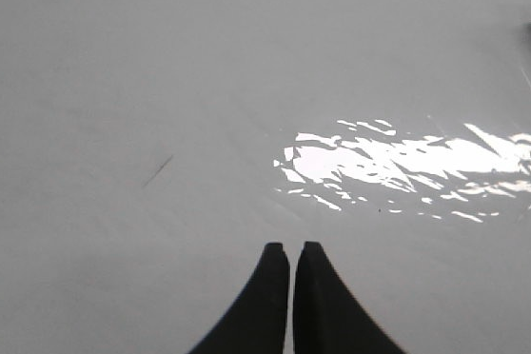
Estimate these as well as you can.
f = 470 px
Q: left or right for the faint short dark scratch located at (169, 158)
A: Left.
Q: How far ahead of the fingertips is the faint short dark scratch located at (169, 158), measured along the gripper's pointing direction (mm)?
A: 87 mm.
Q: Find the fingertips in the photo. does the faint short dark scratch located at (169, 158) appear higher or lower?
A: Higher.
